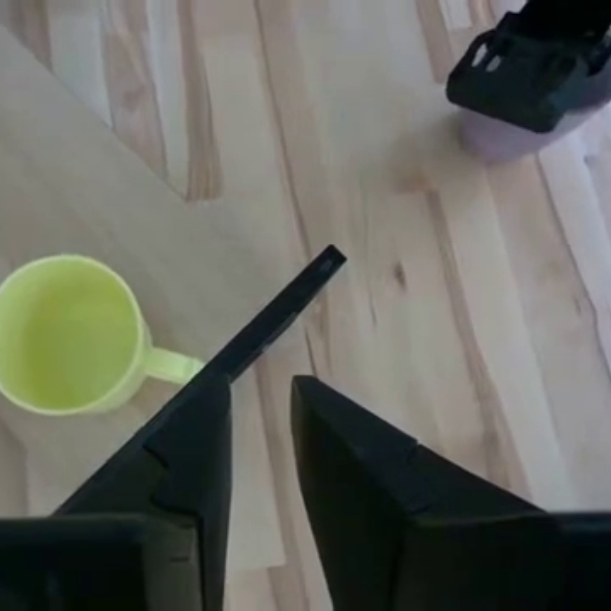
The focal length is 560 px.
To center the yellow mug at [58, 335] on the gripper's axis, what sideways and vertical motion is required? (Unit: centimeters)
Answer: You'd move 12.1 cm to the left and 9.3 cm down.
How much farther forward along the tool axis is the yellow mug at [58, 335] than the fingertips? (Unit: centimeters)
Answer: That'd be 24.2 cm.
